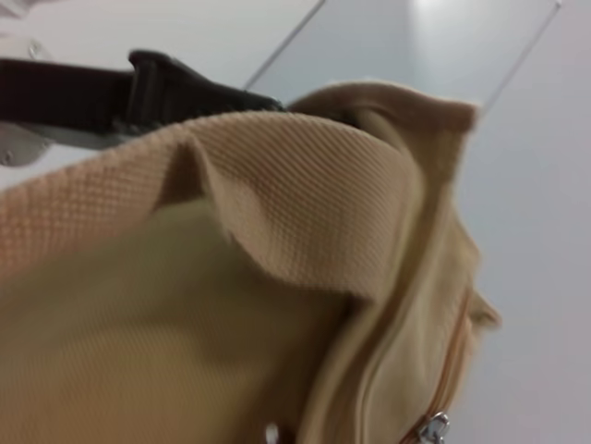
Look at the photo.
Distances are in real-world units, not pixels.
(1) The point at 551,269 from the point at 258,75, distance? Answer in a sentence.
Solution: A string stretched from the point at 551,269 to the point at 258,75 would measure 51.9 cm.
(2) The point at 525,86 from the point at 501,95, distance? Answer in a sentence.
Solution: A string stretched from the point at 525,86 to the point at 501,95 would measure 2.8 cm.
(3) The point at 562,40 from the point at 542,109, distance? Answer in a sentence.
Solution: A string stretched from the point at 562,40 to the point at 542,109 would measure 11.3 cm.
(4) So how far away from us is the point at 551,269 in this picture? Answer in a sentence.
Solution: From the lens, the point at 551,269 is about 51.8 cm away.
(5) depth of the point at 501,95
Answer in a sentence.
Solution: As far as I can tell, the point at 501,95 is 66.0 cm from the camera.
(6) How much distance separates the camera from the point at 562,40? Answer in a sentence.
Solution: The z-distance from the camera to the point at 562,40 is 67.6 cm.
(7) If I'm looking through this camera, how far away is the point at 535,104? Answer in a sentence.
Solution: In this image, the depth of the point at 535,104 is roughly 63.6 cm.
